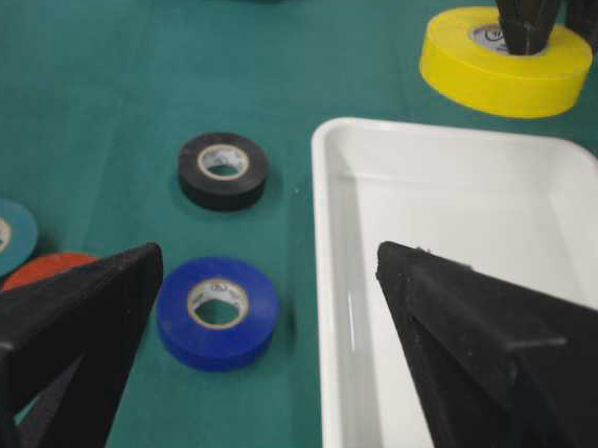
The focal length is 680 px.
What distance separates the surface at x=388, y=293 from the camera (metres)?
0.151 metres
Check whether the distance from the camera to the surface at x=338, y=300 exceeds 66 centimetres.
No
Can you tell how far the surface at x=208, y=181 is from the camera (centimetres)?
47.5 centimetres
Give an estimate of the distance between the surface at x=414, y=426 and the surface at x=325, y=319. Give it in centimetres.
8.2 centimetres
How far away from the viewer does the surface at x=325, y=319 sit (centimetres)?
38.1 centimetres
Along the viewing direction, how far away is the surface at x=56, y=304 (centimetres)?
10.4 centimetres
